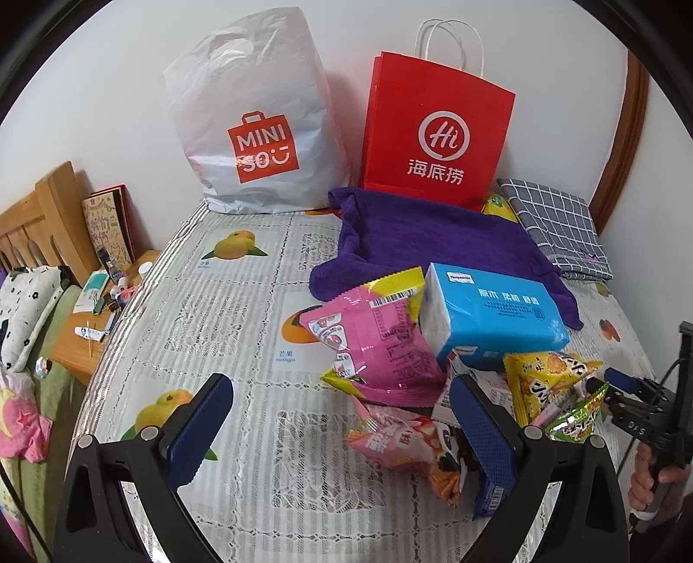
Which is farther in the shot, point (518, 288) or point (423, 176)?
point (423, 176)

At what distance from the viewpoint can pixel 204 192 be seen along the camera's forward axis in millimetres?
375

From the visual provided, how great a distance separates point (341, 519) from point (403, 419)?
8.5 centimetres

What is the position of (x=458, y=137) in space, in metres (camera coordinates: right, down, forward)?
(0.182, -0.252, 0.327)

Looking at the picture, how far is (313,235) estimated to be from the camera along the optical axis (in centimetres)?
35.6

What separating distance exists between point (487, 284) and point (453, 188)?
0.806ft

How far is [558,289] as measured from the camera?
298mm

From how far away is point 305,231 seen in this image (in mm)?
362

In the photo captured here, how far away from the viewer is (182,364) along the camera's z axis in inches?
8.04

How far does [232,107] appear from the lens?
10.24 inches

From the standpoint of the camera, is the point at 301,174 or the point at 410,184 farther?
the point at 410,184

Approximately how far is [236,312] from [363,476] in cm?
18.9

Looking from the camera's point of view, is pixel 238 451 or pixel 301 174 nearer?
pixel 238 451

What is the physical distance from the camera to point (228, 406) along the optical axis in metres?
0.101

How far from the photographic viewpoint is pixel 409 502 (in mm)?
143

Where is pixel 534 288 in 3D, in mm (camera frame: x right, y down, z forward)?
(212, -13, 236)

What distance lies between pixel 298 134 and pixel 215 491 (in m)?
0.396

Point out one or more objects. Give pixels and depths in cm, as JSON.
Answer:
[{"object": "red paper bag", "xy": [438, 134], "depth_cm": 32.8}, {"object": "white plastic bag", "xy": [256, 126], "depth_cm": 28.9}, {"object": "blue tissue pack", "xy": [494, 308], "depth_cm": 20.6}]
